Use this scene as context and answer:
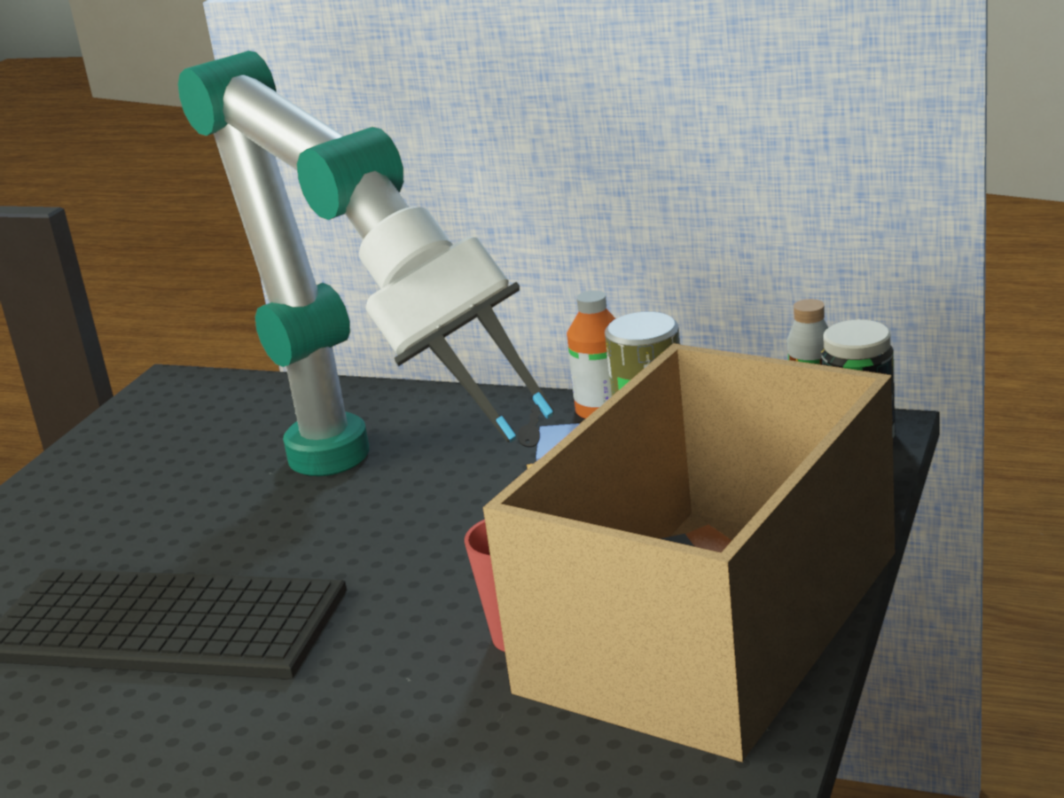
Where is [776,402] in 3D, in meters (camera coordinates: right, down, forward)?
(0.208, 0.003, 1.340)

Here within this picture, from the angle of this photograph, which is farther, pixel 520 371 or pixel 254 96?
pixel 254 96

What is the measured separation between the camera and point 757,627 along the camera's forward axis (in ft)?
3.679

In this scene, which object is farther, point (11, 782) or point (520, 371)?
point (520, 371)

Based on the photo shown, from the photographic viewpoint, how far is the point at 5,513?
1.612 metres

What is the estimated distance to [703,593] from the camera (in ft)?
3.557

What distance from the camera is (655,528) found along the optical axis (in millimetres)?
1389

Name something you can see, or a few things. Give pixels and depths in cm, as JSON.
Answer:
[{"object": "bottle", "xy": [590, 352], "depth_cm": 160.9}]

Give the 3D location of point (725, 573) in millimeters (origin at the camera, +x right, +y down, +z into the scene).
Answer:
(131, 118, 1065)

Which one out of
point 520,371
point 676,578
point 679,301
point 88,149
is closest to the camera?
point 676,578

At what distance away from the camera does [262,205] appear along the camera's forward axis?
59.64 inches

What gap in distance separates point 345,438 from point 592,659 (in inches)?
19.96

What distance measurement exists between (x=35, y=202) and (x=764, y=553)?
4.410 m

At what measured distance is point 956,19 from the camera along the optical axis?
1.666 metres

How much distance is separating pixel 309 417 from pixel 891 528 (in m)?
0.594

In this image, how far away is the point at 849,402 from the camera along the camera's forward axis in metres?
1.301

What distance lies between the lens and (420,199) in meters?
2.003

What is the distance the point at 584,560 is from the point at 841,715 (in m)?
0.228
